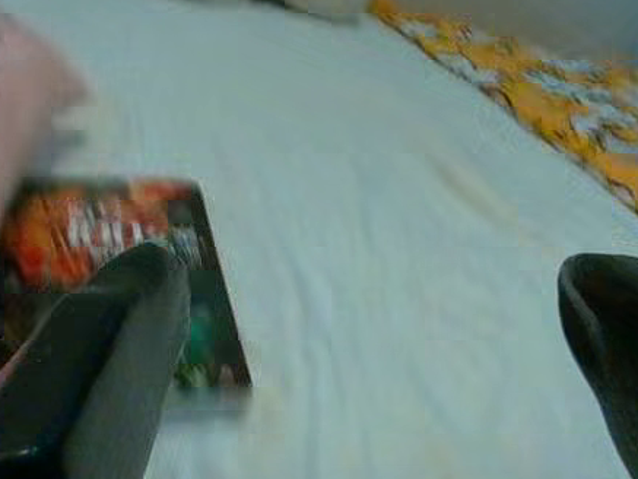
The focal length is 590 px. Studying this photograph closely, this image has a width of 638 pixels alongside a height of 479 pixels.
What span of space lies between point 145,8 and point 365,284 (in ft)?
2.349

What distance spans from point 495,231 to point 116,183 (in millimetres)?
329

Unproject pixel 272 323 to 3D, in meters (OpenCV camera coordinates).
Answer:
(-0.028, 0.050, 0.360)

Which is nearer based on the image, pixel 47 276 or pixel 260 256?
pixel 47 276

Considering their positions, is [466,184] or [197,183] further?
[466,184]

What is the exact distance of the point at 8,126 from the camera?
307mm

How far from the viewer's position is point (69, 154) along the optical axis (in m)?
0.478

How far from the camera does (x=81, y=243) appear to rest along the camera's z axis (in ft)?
1.183

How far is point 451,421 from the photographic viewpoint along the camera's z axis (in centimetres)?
33.3

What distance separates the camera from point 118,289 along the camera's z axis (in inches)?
3.07

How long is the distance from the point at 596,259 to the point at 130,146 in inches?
18.77

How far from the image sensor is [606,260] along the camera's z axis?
0.094 meters

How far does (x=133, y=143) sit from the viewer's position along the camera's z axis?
0.524m

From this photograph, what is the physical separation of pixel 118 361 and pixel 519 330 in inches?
15.32

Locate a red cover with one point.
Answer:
[97,253]

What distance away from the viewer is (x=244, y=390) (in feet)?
0.972

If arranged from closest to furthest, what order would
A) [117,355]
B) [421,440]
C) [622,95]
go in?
[117,355], [421,440], [622,95]

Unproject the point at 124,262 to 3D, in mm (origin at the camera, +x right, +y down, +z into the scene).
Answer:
(-29, 3, 91)
